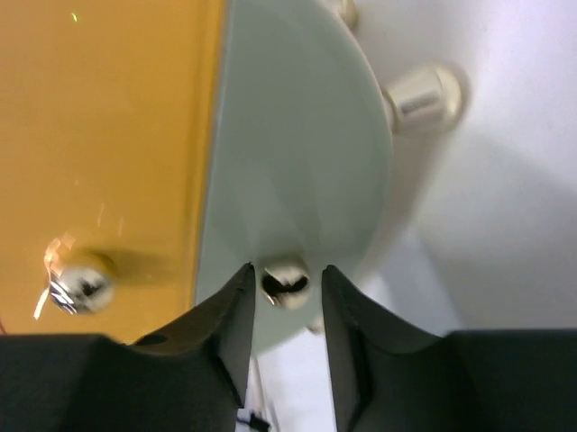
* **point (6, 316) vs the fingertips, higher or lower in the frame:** lower
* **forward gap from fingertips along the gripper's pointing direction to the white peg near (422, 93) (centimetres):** 4
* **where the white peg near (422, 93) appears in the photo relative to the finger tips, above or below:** above
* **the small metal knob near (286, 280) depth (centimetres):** 15
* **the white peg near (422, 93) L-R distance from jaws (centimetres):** right by 5
